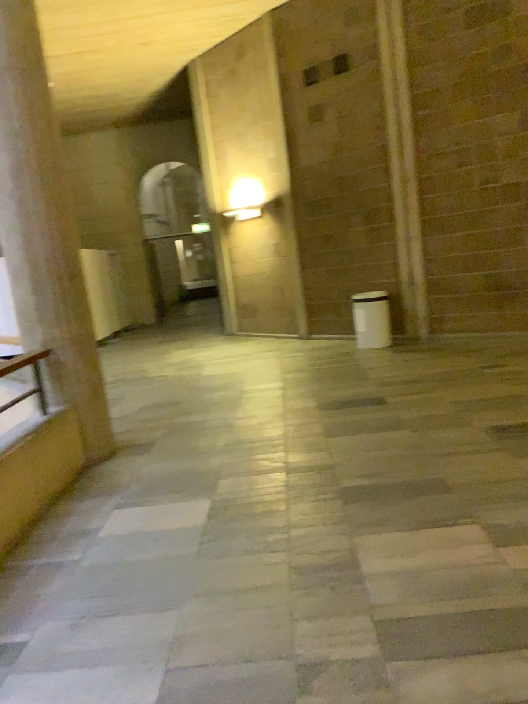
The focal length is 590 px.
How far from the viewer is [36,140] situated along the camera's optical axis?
409cm

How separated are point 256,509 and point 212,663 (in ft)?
4.05

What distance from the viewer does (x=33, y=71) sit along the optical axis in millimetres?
4145

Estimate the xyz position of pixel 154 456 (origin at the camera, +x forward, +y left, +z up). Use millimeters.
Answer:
(4410, 817, -844)

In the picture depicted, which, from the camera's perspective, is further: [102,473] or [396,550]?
[102,473]

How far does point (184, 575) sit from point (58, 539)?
957 millimetres

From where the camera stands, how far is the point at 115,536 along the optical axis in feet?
10.4

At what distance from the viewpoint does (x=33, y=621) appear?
97.6 inches

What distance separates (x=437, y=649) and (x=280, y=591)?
694 mm

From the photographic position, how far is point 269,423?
190 inches

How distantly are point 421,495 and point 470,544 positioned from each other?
0.57m

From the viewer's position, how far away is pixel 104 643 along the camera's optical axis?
89.1 inches

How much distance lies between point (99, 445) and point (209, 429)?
35.5 inches

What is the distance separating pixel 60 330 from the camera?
14.1 ft

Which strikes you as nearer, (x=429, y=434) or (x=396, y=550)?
(x=396, y=550)

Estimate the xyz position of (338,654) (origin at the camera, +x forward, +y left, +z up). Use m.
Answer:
(2.03, -0.26, -1.07)

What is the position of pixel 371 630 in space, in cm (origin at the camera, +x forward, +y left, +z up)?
(213, -39, -104)

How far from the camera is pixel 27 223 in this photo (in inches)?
161

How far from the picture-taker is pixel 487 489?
124 inches

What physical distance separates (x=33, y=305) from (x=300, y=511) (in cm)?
240
